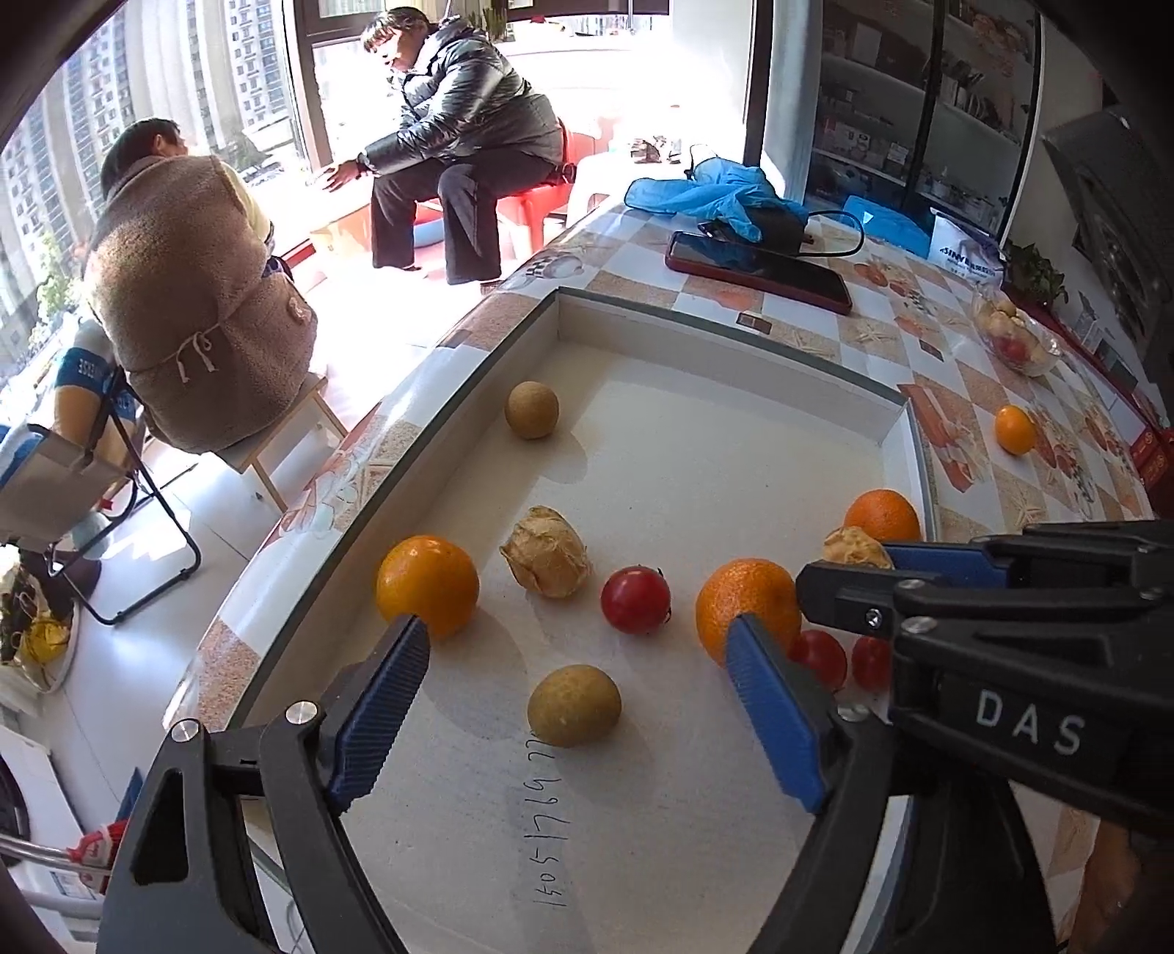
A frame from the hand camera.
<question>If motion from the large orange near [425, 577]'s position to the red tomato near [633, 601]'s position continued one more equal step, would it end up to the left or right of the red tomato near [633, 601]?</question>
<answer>right</answer>
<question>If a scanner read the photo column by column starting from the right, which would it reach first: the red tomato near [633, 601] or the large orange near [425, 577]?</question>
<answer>the red tomato</answer>
